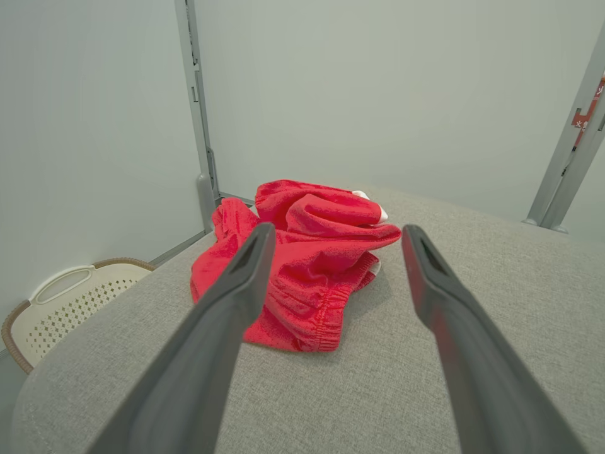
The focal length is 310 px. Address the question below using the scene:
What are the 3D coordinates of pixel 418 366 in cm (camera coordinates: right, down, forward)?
(9.2, 11.0, 23.7)

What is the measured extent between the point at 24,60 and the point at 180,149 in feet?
1.111

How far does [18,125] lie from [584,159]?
1.037m

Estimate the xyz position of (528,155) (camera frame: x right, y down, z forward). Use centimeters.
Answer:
(50.6, -16.1, 63.6)

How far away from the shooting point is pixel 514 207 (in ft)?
2.295

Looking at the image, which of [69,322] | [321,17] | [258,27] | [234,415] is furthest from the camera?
[258,27]

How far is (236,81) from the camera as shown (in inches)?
35.78

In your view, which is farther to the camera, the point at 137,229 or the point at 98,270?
the point at 137,229

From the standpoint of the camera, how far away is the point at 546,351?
0.238 meters

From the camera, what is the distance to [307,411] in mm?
219

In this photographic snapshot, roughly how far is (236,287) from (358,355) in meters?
0.201

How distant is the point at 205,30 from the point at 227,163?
40.2 cm

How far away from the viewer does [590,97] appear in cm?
53.6

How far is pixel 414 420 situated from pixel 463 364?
17.8 centimetres

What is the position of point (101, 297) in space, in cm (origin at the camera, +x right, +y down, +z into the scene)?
(-39.5, 13.8, 63.2)

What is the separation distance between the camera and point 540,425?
0.170 ft

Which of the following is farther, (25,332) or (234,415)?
(25,332)

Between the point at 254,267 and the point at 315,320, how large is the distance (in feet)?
0.529

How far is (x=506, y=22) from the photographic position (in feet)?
1.803

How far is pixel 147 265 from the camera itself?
70.9 centimetres

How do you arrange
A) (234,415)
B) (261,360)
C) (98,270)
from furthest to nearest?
(98,270), (261,360), (234,415)

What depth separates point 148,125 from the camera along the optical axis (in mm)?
676

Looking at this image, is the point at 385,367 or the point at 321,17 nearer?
the point at 385,367
